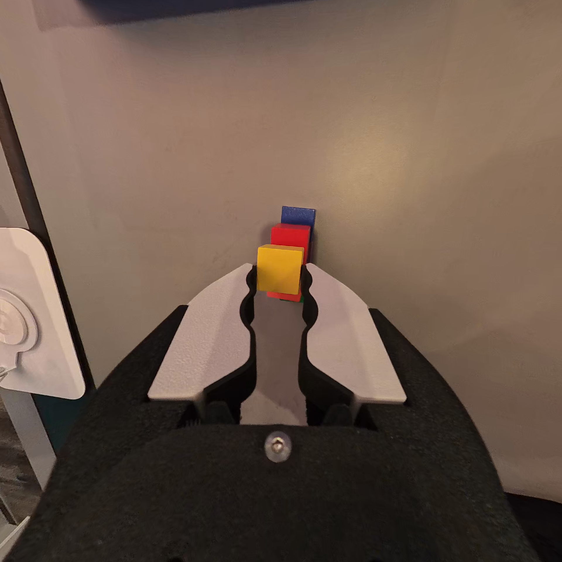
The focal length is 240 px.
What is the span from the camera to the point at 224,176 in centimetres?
20.5

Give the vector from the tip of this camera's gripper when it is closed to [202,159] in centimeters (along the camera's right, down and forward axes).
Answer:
(-6.7, -9.7, 6.0)

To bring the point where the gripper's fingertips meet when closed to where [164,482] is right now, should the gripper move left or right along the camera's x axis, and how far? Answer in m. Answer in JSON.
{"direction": "left", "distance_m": 0.021}

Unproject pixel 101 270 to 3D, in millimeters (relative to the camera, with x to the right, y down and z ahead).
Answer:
(-194, -12, 255)

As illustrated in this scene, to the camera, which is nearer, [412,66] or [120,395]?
[120,395]

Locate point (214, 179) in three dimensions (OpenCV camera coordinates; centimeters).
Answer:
(-5.8, -8.9, 20.7)

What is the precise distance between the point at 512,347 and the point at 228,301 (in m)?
0.250

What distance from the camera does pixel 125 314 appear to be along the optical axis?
0.267 m

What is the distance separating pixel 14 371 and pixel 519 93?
1.975 ft

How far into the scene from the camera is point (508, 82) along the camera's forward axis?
155mm

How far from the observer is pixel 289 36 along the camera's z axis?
16.9 centimetres

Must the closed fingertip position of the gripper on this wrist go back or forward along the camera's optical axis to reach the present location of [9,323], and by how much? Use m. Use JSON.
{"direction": "forward", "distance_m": 0.142}

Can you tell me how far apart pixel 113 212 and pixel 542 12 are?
13.76 inches

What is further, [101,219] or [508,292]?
[101,219]

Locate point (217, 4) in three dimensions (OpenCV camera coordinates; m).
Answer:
(-0.046, -0.200, 0.170)

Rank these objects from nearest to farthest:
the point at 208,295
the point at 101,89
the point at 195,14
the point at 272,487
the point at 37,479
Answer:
the point at 272,487
the point at 208,295
the point at 195,14
the point at 101,89
the point at 37,479

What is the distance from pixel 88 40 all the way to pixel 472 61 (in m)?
0.290

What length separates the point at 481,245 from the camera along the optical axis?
0.607ft

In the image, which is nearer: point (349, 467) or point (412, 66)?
point (349, 467)

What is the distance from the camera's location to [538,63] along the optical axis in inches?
5.90

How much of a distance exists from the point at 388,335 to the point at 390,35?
0.665ft

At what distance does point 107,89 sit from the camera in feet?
0.659

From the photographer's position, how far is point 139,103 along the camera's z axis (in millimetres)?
200

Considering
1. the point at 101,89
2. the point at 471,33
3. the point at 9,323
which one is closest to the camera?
the point at 471,33

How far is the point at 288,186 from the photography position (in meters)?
0.198

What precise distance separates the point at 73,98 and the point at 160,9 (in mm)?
107

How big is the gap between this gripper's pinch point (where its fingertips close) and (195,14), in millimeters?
202
